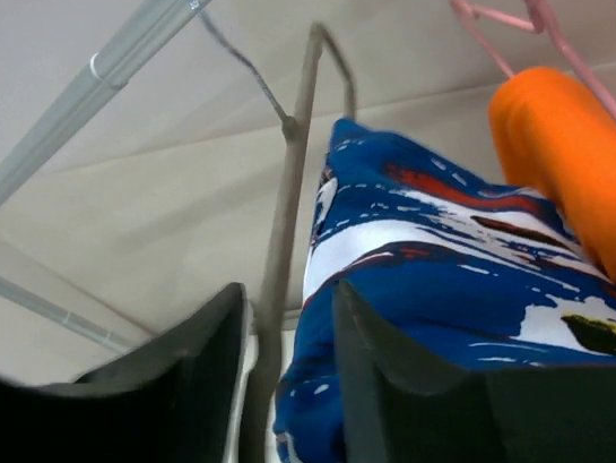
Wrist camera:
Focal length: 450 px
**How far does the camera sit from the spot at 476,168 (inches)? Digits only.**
19.0

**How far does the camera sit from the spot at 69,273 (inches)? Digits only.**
35.9

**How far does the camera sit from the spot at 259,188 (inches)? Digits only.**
23.1

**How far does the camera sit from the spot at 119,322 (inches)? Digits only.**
40.4

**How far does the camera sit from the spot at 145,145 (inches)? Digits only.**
22.1

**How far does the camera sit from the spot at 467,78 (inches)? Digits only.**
15.8

